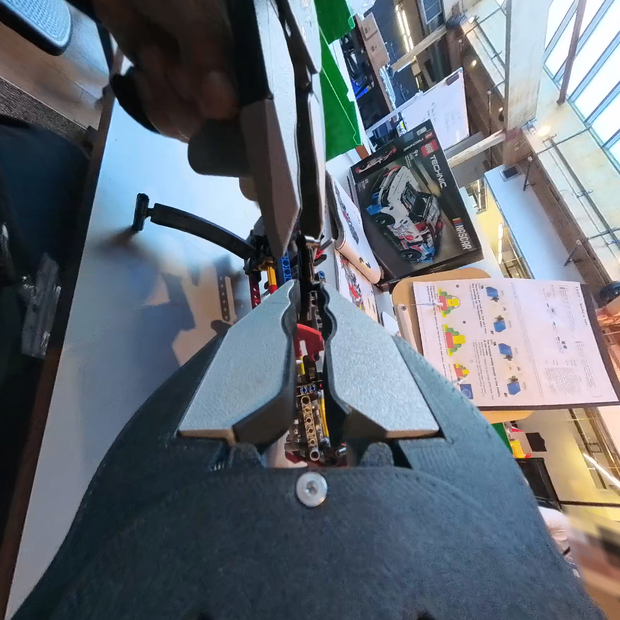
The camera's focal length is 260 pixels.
What's the depth to the surface at 80,217?
Looking through the camera, the surface at 80,217 is about 18.1 cm away.
Is the surface at 444,328 set back farther from the camera than the surface at 361,43? (yes/no)
No
What's nearer the camera in this picture, the surface at 13,173 or the surface at 232,329?
The nearer to the camera, of the surface at 13,173 and the surface at 232,329, is the surface at 232,329.
Please report the distance between the lens and the surface at 618,50.
From the lens, the surface at 618,50 is about 476.0 cm away.
How long would a straight line from the surface at 618,50 to the surface at 80,217 be?
The actual distance between the surface at 618,50 and the surface at 80,217 is close to 875.2 cm.
What's the depth to the surface at 180,133?
In this image, the depth of the surface at 180,133 is roughly 16.4 cm.
What is the distance between the surface at 232,329 and the surface at 180,133, measured point to point?
A string stretched from the surface at 232,329 to the surface at 180,133 would measure 14.6 cm.
If I drew a straight line from the surface at 444,328 to the surface at 13,173, how long would it be?
The surface at 444,328 and the surface at 13,173 are 65.9 cm apart.
